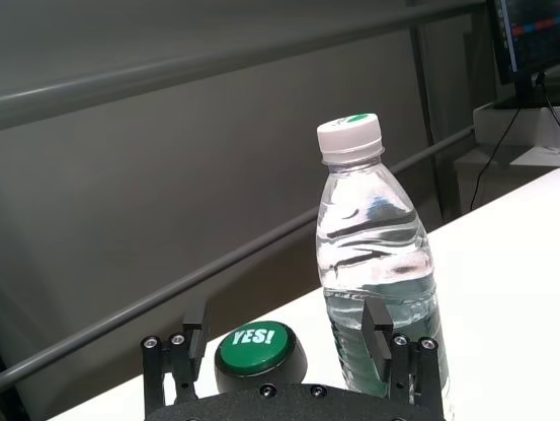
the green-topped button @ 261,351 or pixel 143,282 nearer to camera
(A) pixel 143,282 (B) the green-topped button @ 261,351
B

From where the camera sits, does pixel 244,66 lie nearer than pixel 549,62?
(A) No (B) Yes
B

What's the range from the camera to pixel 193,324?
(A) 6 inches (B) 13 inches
A

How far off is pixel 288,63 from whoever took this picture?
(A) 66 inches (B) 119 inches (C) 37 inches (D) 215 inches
C

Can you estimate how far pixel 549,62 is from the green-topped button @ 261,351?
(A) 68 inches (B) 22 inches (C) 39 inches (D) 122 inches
C

